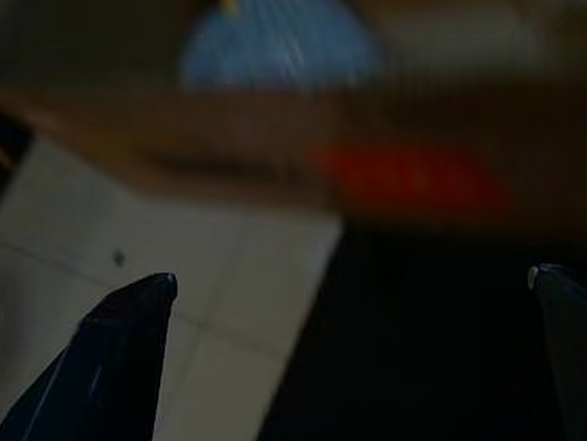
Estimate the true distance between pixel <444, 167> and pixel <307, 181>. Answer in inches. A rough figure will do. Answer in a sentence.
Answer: The Euclidean distance from pixel <444, 167> to pixel <307, 181> measures 3 inches.
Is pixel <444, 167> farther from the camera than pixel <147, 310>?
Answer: Yes
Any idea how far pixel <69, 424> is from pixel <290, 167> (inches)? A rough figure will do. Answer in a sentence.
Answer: The vector from pixel <69, 424> to pixel <290, 167> has a length of 10 inches.
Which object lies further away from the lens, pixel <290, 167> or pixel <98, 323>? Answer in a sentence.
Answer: When pixel <290, 167> and pixel <98, 323> are compared by camera distance, the farther is pixel <290, 167>.
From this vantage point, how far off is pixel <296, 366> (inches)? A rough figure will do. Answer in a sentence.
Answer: The distance from the camera to pixel <296, 366> is 32 inches.
